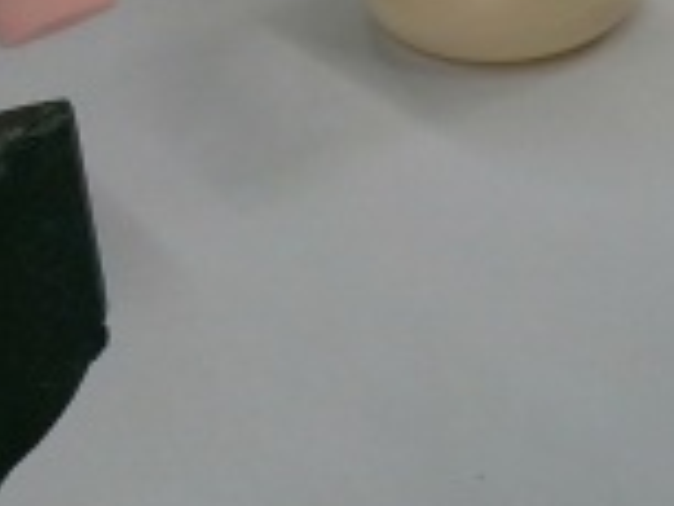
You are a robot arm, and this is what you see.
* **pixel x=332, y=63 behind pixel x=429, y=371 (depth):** 10.8cm
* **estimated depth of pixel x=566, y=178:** 26.9cm
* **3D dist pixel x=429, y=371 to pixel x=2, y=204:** 15.6cm
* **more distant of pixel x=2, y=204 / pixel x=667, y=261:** pixel x=667, y=261
